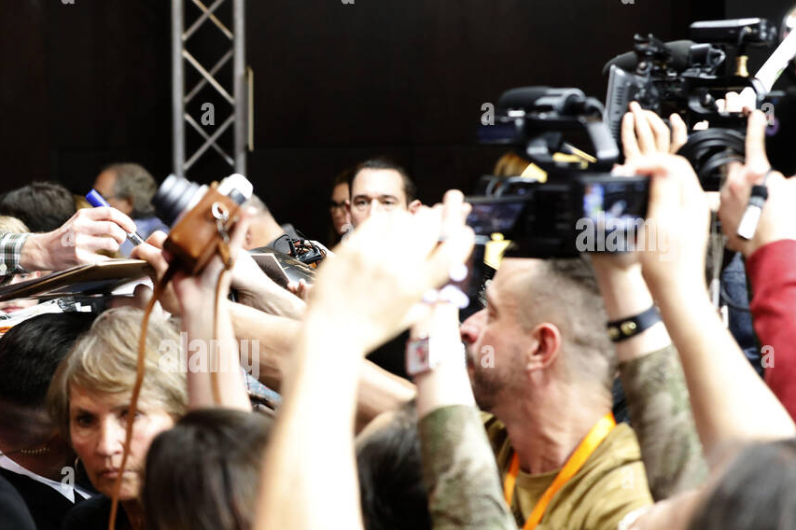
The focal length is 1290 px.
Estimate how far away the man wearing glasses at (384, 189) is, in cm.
432.8
